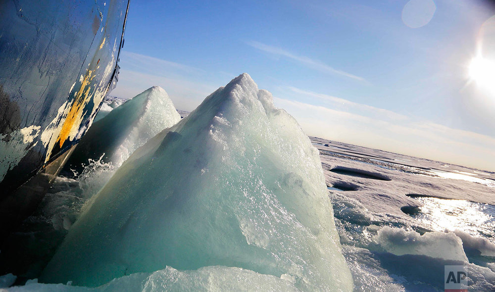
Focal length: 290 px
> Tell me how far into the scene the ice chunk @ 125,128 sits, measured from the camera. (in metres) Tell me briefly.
Roughly 4.17 m.
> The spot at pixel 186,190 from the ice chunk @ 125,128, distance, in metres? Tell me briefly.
About 2.50 m, straight-line.
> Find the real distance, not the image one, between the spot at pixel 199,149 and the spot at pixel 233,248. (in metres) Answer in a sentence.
I'd say 0.81 m.
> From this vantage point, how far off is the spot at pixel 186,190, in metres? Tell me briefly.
About 2.13 m from the camera.
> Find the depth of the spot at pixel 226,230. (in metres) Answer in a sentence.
The camera is 2.07 m from the spot at pixel 226,230.
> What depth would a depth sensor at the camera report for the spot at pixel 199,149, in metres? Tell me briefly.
2.33 m.
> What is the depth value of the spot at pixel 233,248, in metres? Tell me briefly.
Somewhere near 2.03 m.
